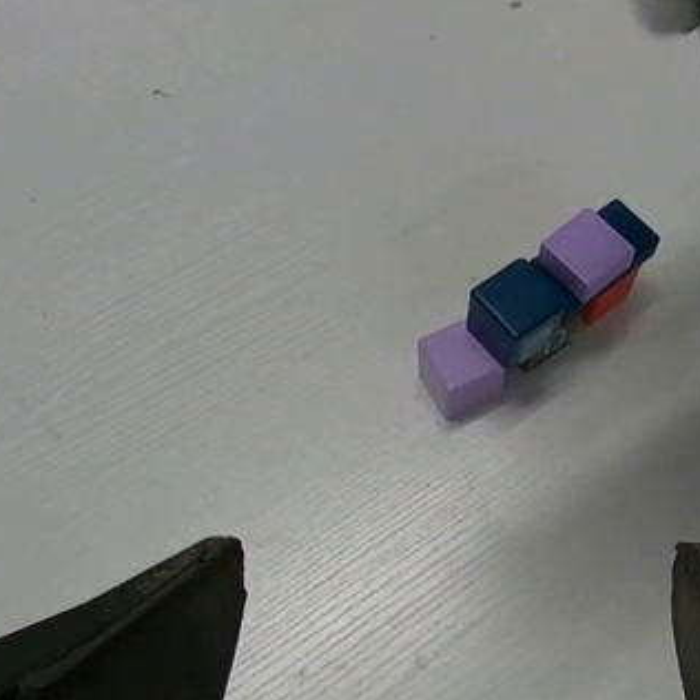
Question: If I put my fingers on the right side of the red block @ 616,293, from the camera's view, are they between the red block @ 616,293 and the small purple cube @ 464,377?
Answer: No.

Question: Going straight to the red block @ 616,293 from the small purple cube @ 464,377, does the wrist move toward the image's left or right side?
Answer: Right.

